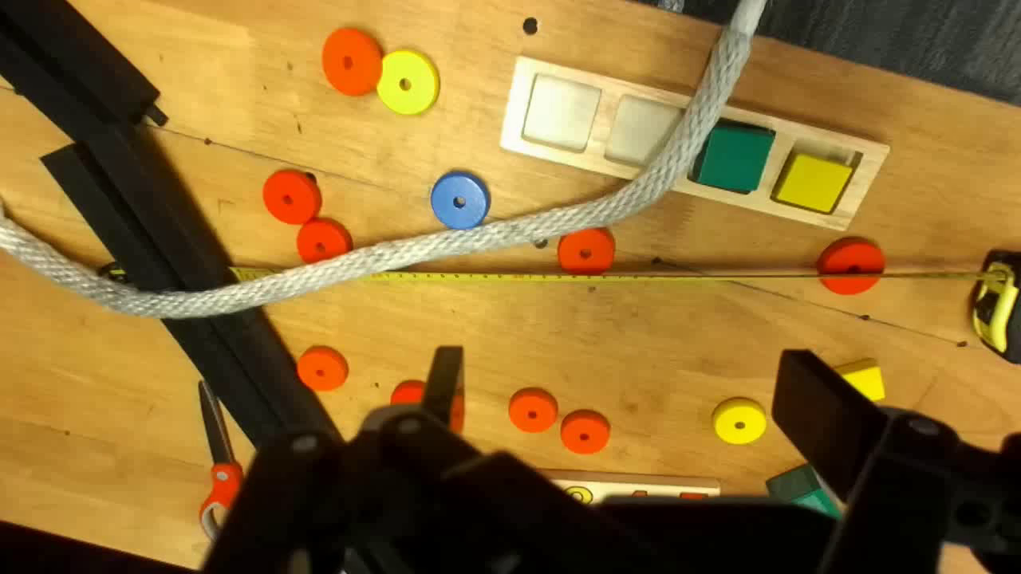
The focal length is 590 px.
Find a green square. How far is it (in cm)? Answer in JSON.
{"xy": [734, 157], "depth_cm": 32.6}
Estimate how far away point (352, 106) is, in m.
0.362
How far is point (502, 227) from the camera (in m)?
0.376
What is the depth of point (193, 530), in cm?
56.7
